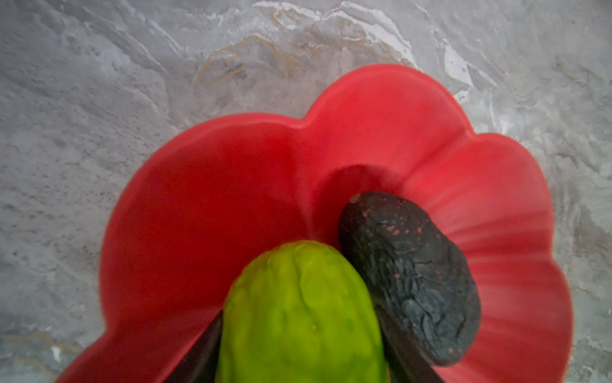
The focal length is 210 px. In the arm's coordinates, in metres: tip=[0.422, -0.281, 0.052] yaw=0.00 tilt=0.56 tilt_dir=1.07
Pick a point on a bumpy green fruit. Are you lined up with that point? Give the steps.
Bumpy green fruit: at (298, 315)
Going straight down, the gripper lands at: (298, 321)
Gap right in the image ≈ -0.008 m
Gap up in the image ≈ 0.016 m
Image right, in the arm's axes = (cos(yaw), sin(yaw)) = (cos(0.00), sin(0.00)) = (1.000, 0.000)
Image up, in the arm's axes = (-sin(yaw), cos(yaw)) = (0.000, 1.000)
Move = gap right · image right + gap up · image up = -0.008 · (1.000, 0.000) + 0.016 · (0.000, 1.000) = (-0.008, 0.016) m
Goal = tip + move = (0.422, -0.281) + (-0.008, 0.016) = (0.414, -0.265) m
Length of the move = √((-0.008)² + 0.016²) = 0.018 m
Lined up (within 0.02 m)? 0.018 < 0.02, so yes
